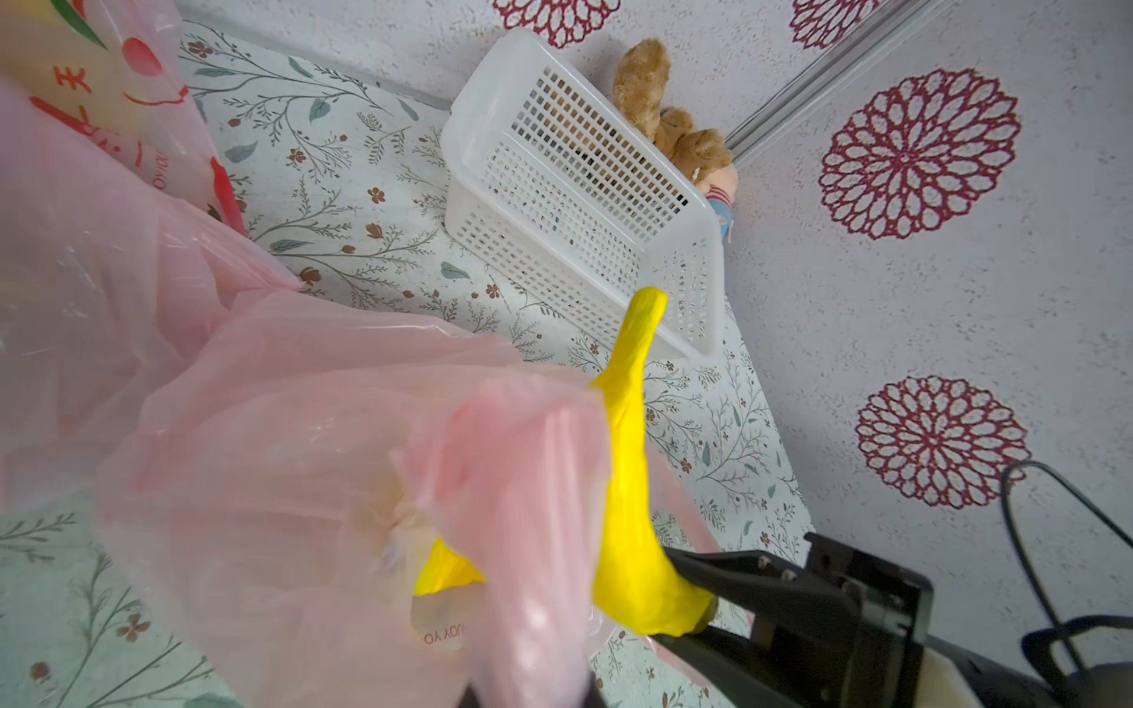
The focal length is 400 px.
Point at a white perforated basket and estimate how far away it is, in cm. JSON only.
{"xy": [572, 205], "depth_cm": 53.7}
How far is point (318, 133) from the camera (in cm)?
37.5
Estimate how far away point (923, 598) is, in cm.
15.5
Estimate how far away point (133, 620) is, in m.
0.213
